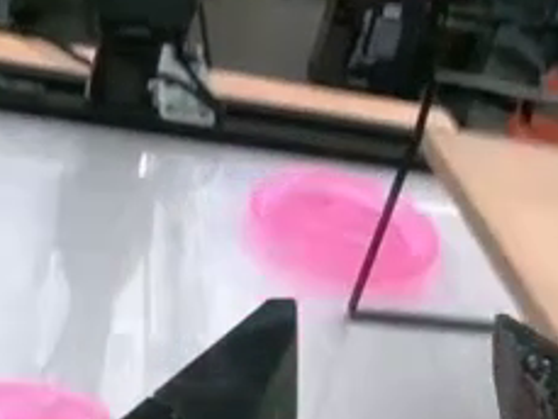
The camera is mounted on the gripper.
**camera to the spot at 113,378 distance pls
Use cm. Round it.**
About 44 cm from the camera.

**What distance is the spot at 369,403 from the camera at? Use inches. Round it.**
It's about 18 in away.

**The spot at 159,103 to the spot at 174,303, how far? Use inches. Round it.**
About 10 in apart.

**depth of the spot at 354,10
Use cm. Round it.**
The camera is 294 cm from the spot at 354,10.

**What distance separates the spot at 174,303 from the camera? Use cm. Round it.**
I'd say 50 cm.

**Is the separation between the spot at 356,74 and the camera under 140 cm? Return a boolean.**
False

